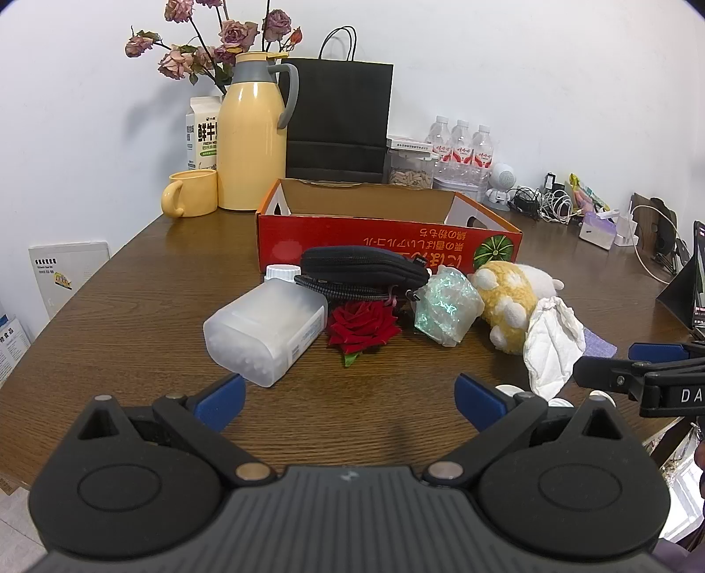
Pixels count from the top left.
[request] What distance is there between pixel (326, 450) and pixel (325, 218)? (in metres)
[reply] 0.237 m
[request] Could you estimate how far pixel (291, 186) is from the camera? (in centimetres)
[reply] 53.9 cm
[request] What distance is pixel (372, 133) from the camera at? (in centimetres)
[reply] 67.8 cm
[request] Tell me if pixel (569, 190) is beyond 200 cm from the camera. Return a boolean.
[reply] false
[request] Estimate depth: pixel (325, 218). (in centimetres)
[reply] 34.4 cm
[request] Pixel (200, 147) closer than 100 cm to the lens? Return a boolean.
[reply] true
